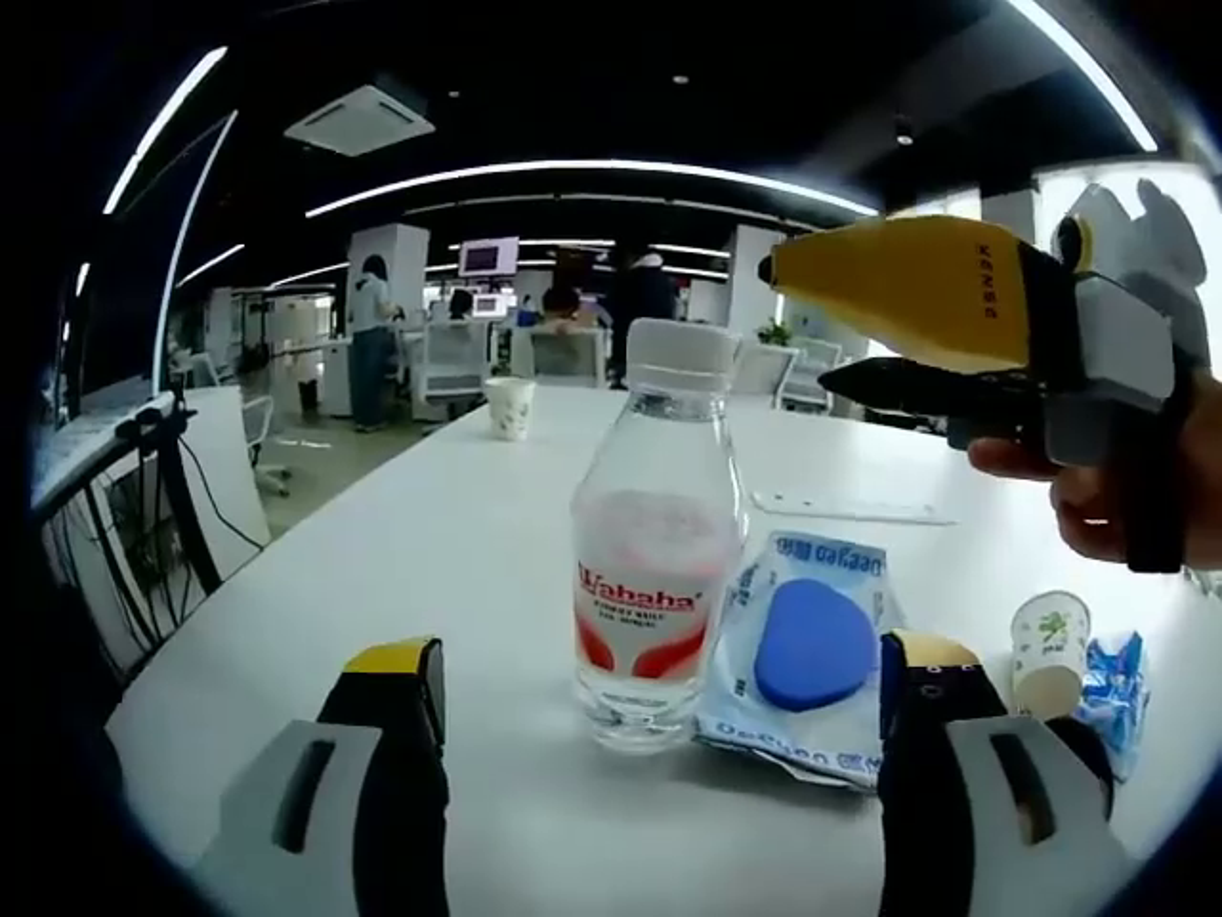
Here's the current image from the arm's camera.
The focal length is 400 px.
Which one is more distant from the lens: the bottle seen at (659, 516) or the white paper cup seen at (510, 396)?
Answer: the white paper cup
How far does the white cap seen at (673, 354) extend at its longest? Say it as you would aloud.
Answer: three centimetres
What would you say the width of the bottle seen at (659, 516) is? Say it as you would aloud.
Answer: five centimetres
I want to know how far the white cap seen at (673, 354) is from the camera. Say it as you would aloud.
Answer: ten centimetres
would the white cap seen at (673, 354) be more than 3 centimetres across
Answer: no
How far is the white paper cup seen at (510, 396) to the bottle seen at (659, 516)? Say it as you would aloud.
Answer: forty-seven centimetres
